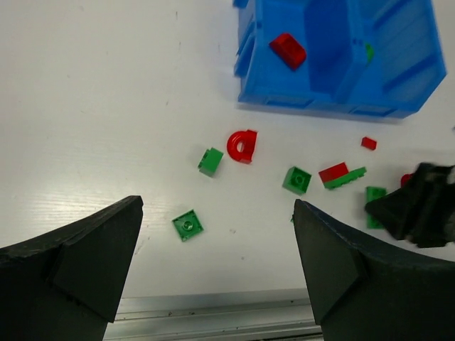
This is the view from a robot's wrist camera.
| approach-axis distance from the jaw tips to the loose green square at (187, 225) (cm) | 10.3 |
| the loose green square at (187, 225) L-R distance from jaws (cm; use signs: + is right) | -4.8 |
